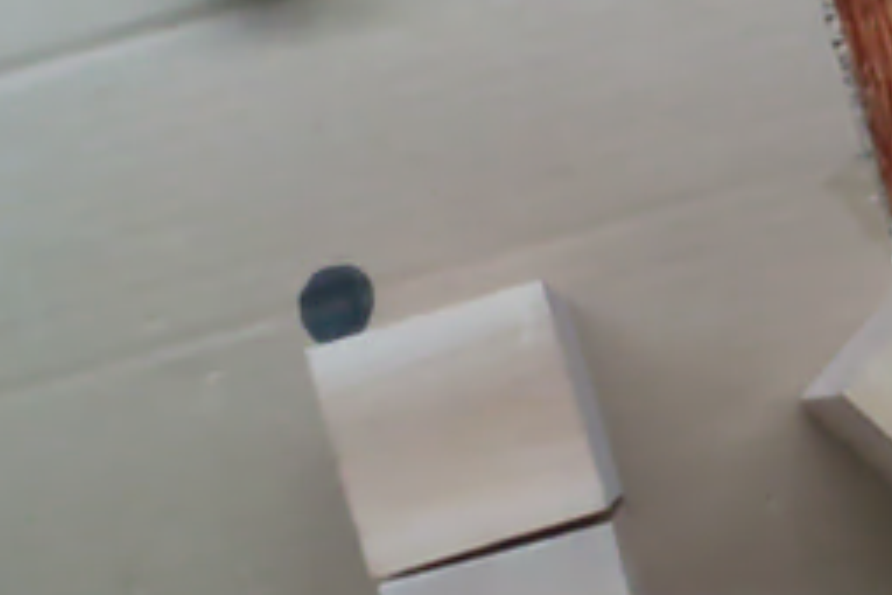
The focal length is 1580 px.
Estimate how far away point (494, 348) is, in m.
0.38
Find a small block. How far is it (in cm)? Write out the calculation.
Location: (452, 390)
Endpoints: (340, 465), (589, 391)
Apparent size = √((589 − 340)² + (465 − 391)²) = 260 px
Real size ≈ 6.2 cm
Distance from the camera = focal length × real size / apparent size = 1580 × 6.2 / 260 = 37.7 cm
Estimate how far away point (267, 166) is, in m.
0.44
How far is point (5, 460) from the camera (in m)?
0.45
